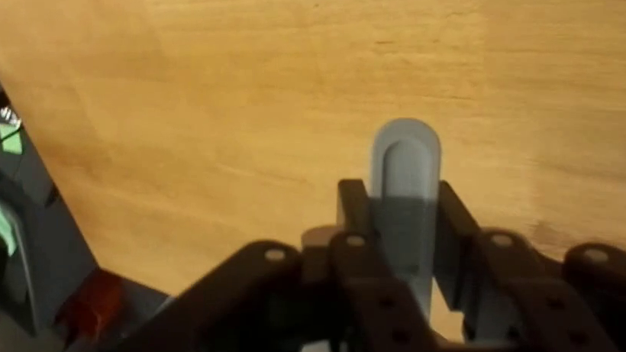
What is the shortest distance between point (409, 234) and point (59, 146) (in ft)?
1.937

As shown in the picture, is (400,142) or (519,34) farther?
(519,34)

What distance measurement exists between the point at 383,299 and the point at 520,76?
23.6cm

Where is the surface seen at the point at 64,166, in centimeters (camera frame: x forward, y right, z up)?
(66.7, -30.1, 1.1)

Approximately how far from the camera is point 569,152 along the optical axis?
313mm

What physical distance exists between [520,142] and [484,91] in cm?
3.7

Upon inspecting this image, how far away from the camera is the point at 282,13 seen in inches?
14.10

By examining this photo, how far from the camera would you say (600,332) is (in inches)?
3.69

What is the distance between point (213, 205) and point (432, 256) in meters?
0.405

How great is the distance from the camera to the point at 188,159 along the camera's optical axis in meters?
0.517

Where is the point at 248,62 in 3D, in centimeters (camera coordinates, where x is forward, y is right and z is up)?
(40.1, -4.7, 8.3)

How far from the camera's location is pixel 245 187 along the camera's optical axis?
494mm

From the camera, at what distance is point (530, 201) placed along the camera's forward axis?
0.346m

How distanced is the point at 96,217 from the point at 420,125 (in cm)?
63.5

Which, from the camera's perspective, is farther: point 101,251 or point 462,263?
point 101,251

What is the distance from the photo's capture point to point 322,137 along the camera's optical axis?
1.331 feet

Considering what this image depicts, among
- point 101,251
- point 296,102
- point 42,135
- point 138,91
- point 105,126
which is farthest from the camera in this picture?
point 101,251

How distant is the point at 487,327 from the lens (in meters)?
0.119

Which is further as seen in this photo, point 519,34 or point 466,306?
point 519,34

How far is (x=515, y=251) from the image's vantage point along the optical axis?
126 mm

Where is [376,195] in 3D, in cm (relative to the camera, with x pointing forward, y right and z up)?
(15.5, 1.7, -0.5)

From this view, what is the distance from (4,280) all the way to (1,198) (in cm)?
73.3

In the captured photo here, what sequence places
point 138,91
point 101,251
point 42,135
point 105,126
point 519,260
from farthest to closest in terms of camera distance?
point 101,251
point 42,135
point 105,126
point 138,91
point 519,260
